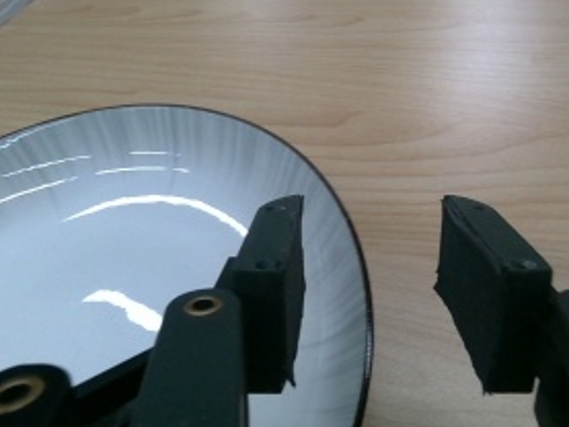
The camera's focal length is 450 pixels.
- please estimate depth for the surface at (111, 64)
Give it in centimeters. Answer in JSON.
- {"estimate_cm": 29.8}
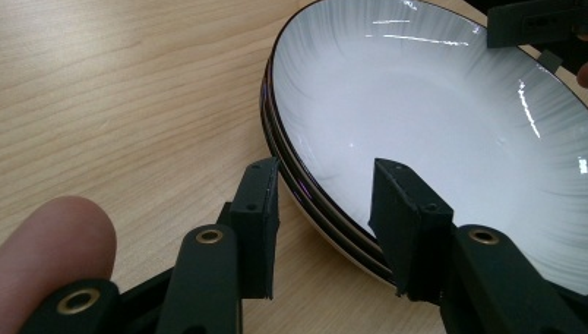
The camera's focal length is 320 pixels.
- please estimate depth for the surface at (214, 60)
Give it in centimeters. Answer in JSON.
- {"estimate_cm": 19.9}
